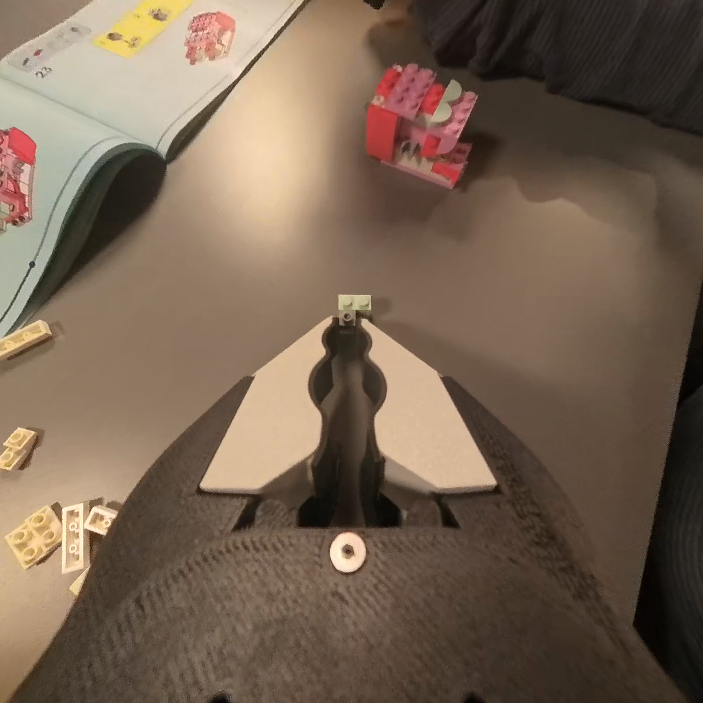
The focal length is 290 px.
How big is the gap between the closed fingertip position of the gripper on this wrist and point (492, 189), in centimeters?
12.5

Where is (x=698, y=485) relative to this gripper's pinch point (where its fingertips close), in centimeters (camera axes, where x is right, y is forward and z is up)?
(21.5, 3.0, -9.8)

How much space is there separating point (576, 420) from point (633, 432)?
0.093 feet

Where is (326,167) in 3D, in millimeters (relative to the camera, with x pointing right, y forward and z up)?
(-15, 181, 113)

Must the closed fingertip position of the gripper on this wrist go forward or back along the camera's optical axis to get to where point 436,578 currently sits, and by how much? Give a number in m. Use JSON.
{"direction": "back", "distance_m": 0.105}

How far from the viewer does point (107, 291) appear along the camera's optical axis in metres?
0.15

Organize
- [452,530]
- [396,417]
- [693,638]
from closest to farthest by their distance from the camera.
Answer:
1. [452,530]
2. [396,417]
3. [693,638]

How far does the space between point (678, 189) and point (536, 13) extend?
0.460 feet

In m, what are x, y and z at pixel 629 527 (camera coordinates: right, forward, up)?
(0.127, 0.134, -0.080)

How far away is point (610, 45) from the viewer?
0.582 ft

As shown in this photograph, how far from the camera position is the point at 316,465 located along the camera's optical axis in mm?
69

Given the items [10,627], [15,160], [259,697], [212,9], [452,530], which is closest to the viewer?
[259,697]

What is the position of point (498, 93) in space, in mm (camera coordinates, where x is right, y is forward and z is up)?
(102, 205, 180)

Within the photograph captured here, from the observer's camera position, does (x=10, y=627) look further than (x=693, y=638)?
No

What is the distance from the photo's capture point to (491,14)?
0.18 metres

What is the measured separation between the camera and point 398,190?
179 millimetres

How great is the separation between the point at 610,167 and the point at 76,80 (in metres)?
0.34

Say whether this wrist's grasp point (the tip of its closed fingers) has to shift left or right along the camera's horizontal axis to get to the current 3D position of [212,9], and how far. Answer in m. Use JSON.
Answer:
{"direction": "left", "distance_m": 0.100}

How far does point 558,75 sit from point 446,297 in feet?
0.59

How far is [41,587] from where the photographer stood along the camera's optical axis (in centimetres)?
11.7

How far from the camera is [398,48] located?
0.696ft

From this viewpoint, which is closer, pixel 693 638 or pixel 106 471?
pixel 106 471

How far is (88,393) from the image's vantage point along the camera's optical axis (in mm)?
138

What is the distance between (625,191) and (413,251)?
0.482 ft

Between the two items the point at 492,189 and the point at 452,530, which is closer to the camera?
the point at 452,530

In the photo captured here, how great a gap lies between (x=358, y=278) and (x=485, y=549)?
0.14 meters

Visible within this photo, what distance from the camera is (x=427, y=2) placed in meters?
0.20
